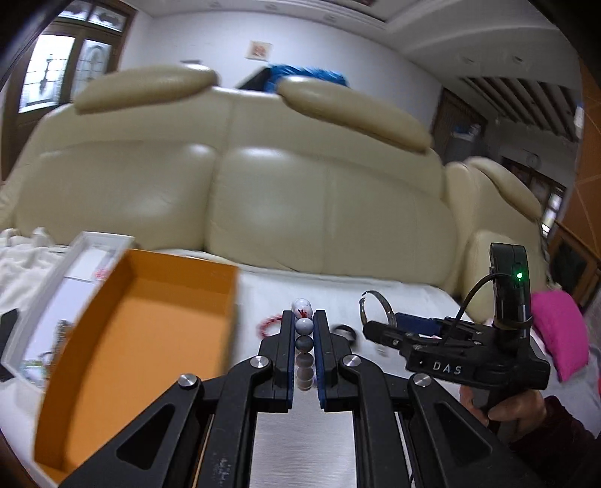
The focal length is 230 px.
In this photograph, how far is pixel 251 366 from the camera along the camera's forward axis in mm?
73

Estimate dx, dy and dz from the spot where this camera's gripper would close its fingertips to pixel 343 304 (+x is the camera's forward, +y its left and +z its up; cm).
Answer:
(29.0, -8.0, -5.2)

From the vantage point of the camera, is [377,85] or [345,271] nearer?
[345,271]

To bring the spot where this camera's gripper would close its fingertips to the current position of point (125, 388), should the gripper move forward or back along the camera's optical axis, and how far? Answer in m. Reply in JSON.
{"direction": "forward", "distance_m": 0.054}

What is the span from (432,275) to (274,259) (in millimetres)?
452

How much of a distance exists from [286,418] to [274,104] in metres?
0.695

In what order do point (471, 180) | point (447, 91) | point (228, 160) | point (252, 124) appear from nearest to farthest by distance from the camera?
1. point (228, 160)
2. point (252, 124)
3. point (471, 180)
4. point (447, 91)

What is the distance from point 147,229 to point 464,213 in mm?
910

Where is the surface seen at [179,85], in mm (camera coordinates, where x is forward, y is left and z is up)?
(440, 335, 477)

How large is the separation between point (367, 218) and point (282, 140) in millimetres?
298

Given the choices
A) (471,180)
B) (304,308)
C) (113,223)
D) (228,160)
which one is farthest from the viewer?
(471,180)

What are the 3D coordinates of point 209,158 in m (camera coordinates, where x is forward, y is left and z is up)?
(0.484, 0.218, 0.237)

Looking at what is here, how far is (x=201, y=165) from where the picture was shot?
46.9 centimetres

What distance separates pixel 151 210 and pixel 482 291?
2.974ft

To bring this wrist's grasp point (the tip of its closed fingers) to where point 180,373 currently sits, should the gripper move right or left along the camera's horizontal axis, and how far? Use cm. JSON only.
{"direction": "left", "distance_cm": 14.6}

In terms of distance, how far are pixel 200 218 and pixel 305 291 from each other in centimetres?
27.3

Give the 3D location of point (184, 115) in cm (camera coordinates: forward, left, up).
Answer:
(48.7, 31.6, 38.9)

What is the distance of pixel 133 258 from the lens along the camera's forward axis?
315mm

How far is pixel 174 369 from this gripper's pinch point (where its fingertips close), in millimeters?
212

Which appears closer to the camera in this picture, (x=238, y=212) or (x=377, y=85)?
(x=238, y=212)

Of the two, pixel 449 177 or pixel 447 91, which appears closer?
pixel 449 177

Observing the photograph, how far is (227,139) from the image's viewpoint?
1.756 ft

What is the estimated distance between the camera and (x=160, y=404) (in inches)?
1.87

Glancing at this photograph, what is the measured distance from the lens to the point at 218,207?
0.467 meters

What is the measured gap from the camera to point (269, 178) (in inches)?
18.72

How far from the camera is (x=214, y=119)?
0.513m

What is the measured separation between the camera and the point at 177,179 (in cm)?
43.8
